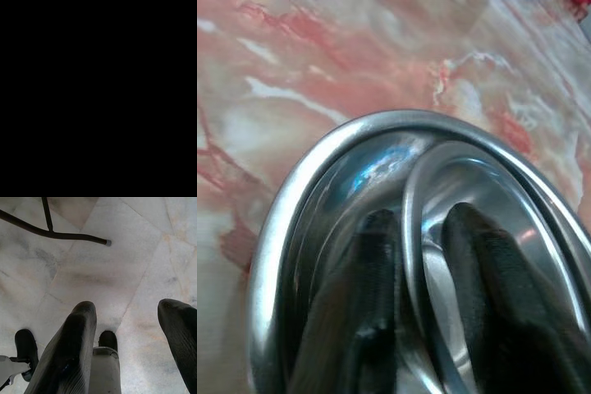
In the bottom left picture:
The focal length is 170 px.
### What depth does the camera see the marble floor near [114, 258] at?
The marble floor near [114, 258] sits about 0.682m away.

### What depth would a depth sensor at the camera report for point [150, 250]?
It's roughly 0.676m from the lens.

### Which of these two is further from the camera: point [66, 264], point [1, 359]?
Point [66, 264] is deeper.

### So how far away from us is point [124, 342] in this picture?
Point [124, 342] sits about 0.633m away.

